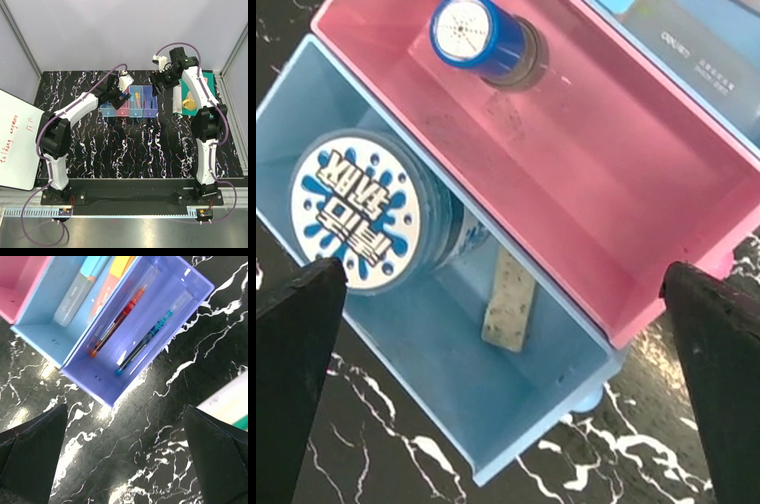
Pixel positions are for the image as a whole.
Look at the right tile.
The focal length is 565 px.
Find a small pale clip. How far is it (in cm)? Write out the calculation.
Pixel: (510, 302)
Edge pixels: (490, 296), (531, 304)
Apparent span = sqrt((531 - 490)**2 + (304 - 296)**2) = 42 px
True span ~ 2.0 cm
Distance from the camera = focal length * true span / apparent span = 565 * 2.0 / 42 = 26.9 cm
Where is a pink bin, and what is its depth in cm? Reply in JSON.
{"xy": [626, 183], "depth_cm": 25.2}
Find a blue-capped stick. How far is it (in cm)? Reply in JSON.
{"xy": [655, 31], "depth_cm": 22.9}
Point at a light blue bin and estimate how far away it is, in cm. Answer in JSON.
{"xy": [408, 357], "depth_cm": 22.7}
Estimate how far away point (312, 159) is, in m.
0.217
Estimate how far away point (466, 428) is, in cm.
21.8
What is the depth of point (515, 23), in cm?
21.7
